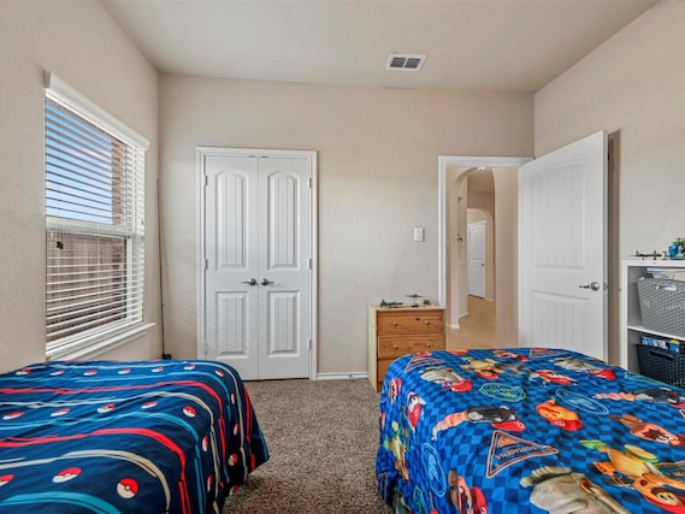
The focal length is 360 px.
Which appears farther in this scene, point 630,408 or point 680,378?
point 680,378

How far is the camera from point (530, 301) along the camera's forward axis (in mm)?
3335

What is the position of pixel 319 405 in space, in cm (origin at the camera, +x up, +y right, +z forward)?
(-114, -18, 278)

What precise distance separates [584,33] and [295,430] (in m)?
3.45

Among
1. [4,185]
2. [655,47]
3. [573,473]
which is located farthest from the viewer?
[655,47]

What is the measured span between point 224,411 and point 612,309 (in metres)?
2.82

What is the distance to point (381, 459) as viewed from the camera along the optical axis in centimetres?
167

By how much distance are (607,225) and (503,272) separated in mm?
1548

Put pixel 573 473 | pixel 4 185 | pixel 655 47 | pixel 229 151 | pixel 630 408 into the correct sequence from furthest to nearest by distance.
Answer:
pixel 229 151
pixel 655 47
pixel 4 185
pixel 630 408
pixel 573 473

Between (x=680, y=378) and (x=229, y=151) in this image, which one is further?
(x=229, y=151)

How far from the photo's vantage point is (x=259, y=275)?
332cm

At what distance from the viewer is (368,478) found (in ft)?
6.04

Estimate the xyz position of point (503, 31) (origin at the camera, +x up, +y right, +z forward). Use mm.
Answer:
(1615, 1156, 2599)

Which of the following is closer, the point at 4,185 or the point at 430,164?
the point at 4,185

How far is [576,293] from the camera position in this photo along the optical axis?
2.80m

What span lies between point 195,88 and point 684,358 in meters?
3.91

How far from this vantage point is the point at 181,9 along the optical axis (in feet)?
7.71

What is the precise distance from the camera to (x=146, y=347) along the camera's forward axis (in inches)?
116

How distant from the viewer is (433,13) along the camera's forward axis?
238 centimetres

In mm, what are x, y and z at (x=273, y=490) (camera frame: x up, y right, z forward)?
(-1133, -333, 1754)

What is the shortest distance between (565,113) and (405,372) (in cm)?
297

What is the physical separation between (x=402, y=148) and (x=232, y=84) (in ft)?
5.49

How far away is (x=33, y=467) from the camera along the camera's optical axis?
82 centimetres
